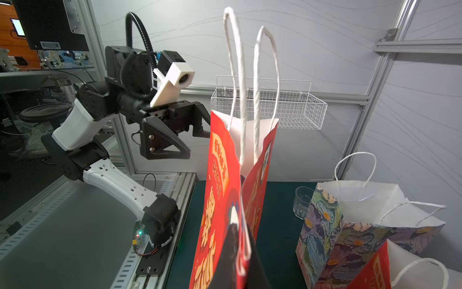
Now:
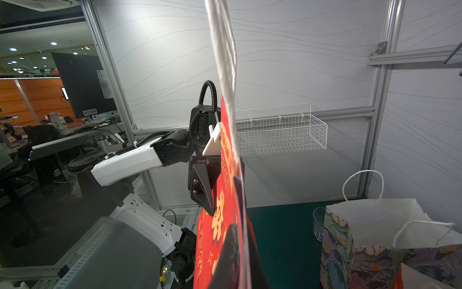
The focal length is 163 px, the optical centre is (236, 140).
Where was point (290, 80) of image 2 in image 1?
[294, 52]
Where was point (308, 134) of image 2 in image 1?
[302, 113]
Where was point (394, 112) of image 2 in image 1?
[387, 103]
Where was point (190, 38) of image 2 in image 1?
out of view
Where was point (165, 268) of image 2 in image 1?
[139, 232]
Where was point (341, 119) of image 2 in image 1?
[335, 104]
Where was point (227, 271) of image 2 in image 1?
on the gripper
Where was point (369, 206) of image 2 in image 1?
[356, 187]
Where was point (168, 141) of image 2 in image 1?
moved
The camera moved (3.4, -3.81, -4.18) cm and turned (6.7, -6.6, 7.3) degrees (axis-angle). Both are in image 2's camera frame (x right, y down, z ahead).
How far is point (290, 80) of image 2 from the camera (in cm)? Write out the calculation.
Same point in image 1: (294, 52)
Lens distortion: small, but non-square pixels can throw off triangulation
Depth ~ 64.1 cm
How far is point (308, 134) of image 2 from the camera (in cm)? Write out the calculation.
Same point in image 1: (302, 113)
Lens distortion: small
Without the rotation = (302, 113) rotated by (-6.7, 6.6, -7.3) degrees = (321, 122)
Parallax in x = 321 - 308 = 13 px
Pixels from centre = 321 - 236 = 85 px
Depth = (focal length * move right - pixels from centre * move ahead) / parallax = (163 * 3.4 - 85 * (-4.18)) / 13 = (554.2 - (-355.3)) / 13 = 909.5 / 13 = 70.0 cm
